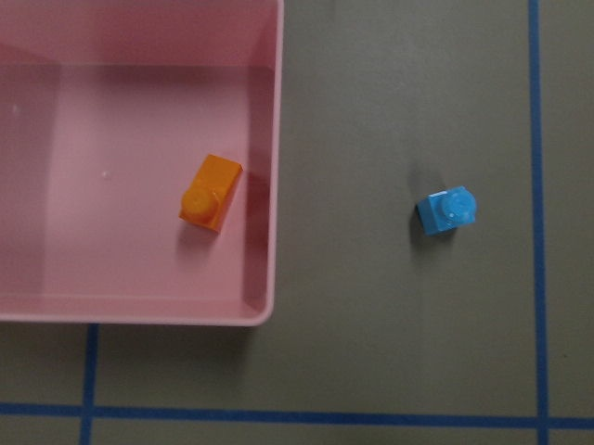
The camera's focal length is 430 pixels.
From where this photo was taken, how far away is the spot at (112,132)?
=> 399 millimeters
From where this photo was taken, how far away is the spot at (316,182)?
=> 393 millimeters
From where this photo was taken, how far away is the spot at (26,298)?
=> 374 millimeters
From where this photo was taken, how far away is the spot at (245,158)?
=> 395 millimeters
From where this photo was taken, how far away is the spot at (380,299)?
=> 380 millimeters
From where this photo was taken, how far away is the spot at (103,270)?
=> 383 millimeters
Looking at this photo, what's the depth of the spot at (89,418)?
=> 368 millimeters
